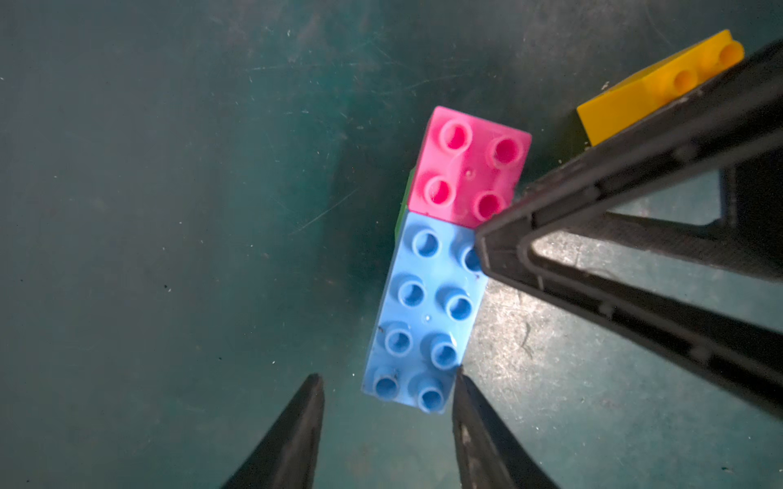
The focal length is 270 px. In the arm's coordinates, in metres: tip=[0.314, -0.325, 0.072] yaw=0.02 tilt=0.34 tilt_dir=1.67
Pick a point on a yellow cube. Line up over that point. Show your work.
Yellow cube: at (675, 75)
Spot straight below the gripper: (388, 384)
Error right in the image ≈ 0.102 m
Error up in the image ≈ 0.103 m
Image right, in the arm's axes = (cos(yaw), sin(yaw)) = (cos(0.02), sin(0.02)) = (1.000, 0.020)
Image up, in the arm's axes = (-sin(yaw), cos(yaw)) = (-0.020, 1.000)
Move = error right × image right + error up × image up = 0.102 × (1.000, 0.020) + 0.103 × (-0.020, 1.000) = (0.100, 0.105) m
Target = tip + move = (0.314, -0.325) + (0.100, 0.105) = (0.414, -0.220) m
Distance to move = √(0.100² + 0.105²) = 0.145 m
Lined up already (within 0.02 m)? 0.145 ≥ 0.02, so no
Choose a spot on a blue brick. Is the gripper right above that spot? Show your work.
Blue brick: at (436, 280)
Spot straight below the gripper: (388, 384)
Error right in the image ≈ 0.017 m
Error up in the image ≈ 0.036 m
Image right, in the arm's axes = (cos(yaw), sin(yaw)) = (cos(0.02), sin(0.02)) = (1.000, 0.020)
Image up, in the arm's axes = (-sin(yaw), cos(yaw)) = (-0.020, 1.000)
Move = error right × image right + error up × image up = 0.017 × (1.000, 0.020) + 0.036 × (-0.020, 1.000) = (0.016, 0.036) m
Target = tip + move = (0.314, -0.325) + (0.016, 0.036) = (0.330, -0.289) m
Distance to move = √(0.016² + 0.036²) = 0.039 m
Lined up (within 0.02 m)? 0.039 ≥ 0.02, so no
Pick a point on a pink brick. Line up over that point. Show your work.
Pink brick: at (474, 151)
Spot straight below the gripper: (388, 384)
Error right in the image ≈ 0.029 m
Error up in the image ≈ 0.077 m
Image right, in the arm's axes = (cos(yaw), sin(yaw)) = (cos(0.02), sin(0.02)) = (1.000, 0.020)
Image up, in the arm's axes = (-sin(yaw), cos(yaw)) = (-0.020, 1.000)
Move = error right × image right + error up × image up = 0.029 × (1.000, 0.020) + 0.077 × (-0.020, 1.000) = (0.027, 0.078) m
Target = tip + move = (0.314, -0.325) + (0.027, 0.078) = (0.341, -0.247) m
Distance to move = √(0.027² + 0.078²) = 0.083 m
Lined up already (within 0.02 m)? 0.083 ≥ 0.02, so no
